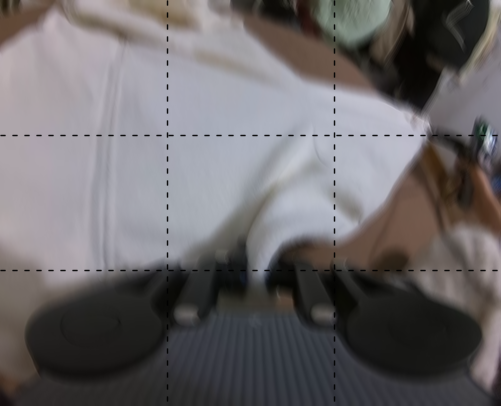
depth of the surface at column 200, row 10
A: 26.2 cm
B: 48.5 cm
A
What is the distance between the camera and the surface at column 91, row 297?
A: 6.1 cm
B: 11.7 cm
A
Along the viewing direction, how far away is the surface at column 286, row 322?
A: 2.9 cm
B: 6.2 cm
B
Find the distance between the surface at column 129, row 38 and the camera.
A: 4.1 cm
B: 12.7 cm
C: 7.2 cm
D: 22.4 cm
D
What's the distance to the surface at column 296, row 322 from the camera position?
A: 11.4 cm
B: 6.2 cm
B
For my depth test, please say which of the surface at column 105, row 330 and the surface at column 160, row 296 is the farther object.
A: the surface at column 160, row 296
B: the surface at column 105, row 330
A
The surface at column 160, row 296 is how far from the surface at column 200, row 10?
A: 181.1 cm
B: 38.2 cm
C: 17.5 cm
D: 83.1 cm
B
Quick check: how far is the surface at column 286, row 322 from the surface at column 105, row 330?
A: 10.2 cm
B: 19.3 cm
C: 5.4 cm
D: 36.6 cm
C
